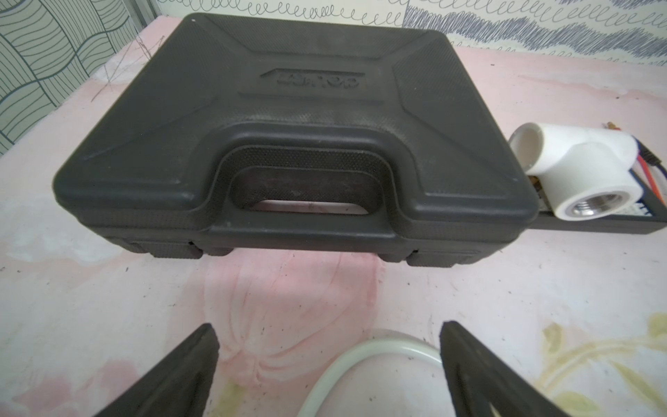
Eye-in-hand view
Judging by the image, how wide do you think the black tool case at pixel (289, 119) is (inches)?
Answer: Approximately 8.5in
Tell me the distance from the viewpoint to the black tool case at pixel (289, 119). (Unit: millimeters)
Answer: Approximately 127mm
